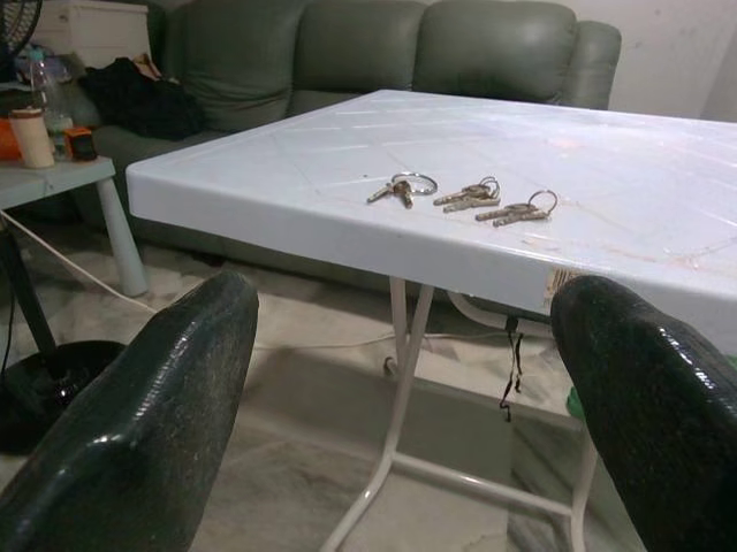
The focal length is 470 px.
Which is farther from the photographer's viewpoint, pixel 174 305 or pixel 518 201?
pixel 518 201

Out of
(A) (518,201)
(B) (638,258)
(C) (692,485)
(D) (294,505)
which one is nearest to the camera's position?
(C) (692,485)

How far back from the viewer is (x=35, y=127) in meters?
1.221

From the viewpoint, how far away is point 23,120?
47.33 inches

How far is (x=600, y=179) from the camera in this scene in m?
0.473

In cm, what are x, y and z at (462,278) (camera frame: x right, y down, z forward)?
(6.6, 0.7, 32.7)

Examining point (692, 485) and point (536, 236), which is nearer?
point (692, 485)

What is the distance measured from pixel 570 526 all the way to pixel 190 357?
0.877 metres

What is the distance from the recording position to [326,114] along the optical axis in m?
0.717

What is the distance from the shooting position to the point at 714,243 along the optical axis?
335mm

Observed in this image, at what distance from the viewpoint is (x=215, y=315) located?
79mm

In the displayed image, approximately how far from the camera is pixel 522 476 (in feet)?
3.115

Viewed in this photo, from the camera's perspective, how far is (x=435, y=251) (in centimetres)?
32.9

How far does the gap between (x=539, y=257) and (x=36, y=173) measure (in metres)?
1.368

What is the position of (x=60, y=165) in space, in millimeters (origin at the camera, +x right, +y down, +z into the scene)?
(-852, -286, 1286)

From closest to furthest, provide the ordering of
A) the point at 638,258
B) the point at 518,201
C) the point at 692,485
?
the point at 692,485, the point at 638,258, the point at 518,201

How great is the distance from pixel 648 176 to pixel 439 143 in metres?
0.236

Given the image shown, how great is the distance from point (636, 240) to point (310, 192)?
251 mm

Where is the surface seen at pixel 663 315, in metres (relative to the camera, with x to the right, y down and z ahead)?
(0.048, 0.008, 0.076)

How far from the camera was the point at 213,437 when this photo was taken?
0.248 feet

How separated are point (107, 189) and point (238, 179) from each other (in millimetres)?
1150

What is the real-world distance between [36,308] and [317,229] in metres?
0.943
